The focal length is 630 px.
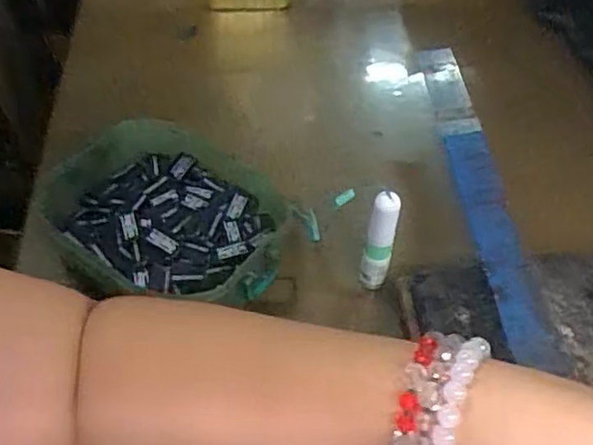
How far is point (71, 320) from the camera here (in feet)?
1.02

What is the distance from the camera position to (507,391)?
0.22 metres

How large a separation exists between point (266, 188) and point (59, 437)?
25.1cm

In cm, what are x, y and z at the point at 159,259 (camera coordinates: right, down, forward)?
(-9.3, 2.5, 43.2)

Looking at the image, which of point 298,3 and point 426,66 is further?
point 298,3

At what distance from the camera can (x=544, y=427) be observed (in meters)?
0.21

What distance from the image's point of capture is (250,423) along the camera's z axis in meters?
0.26

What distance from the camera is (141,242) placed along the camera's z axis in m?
0.43

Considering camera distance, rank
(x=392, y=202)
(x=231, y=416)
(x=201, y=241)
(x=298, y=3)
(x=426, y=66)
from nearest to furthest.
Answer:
(x=231, y=416) < (x=392, y=202) < (x=201, y=241) < (x=426, y=66) < (x=298, y=3)

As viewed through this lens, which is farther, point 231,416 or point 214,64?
point 214,64

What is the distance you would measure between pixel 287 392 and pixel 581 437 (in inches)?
4.31

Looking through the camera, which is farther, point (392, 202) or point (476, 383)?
point (392, 202)

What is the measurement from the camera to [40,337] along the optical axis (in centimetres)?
29.7

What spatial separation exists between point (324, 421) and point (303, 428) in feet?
0.04

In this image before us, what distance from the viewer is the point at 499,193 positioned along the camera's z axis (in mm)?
410

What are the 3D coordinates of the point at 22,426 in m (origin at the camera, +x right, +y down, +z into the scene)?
(-0.122, 0.091, 0.283)

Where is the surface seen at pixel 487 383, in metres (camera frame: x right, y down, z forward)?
(0.068, 0.057, 0.224)

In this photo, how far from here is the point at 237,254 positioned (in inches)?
17.03

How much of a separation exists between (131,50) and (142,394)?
575 millimetres

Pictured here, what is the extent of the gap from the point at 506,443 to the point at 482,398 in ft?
0.05

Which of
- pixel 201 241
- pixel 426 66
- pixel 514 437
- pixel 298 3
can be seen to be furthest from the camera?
pixel 298 3

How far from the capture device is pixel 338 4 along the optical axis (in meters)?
0.71

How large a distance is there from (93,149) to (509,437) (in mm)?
374
